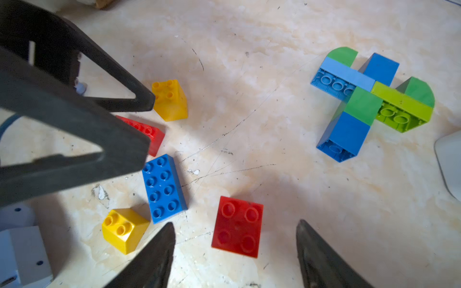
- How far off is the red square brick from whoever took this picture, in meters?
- 0.109 meters.
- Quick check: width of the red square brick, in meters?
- 0.031 meters.
